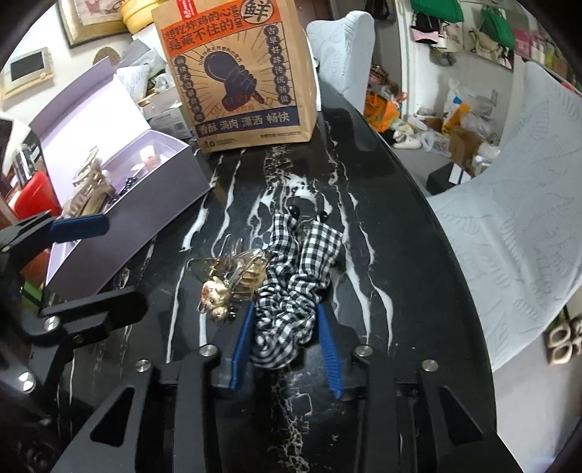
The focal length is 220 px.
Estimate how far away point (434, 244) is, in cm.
13.9
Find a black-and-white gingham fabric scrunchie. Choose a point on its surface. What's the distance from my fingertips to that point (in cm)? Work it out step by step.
Where the fingertips would meet: pixel (288, 310), depth ≈ 12.9 cm
Black-and-white gingham fabric scrunchie: pixel (286, 319), depth ≈ 11.0 cm
Ahead = object depth − fingertip depth = 11.0 − 12.9 = -1.9 cm
Right of the fingertips ≈ -0.1 cm
Down from the fingertips ≈ -0.1 cm
Straight-line distance = √(ahead² + right² + down²) = √((-1.9)² + (-0.1)² + (-0.1)²) = 1.9 cm
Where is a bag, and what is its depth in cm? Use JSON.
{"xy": [239, 58], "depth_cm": 17.1}
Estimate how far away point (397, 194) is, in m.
0.17
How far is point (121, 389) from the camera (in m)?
0.05
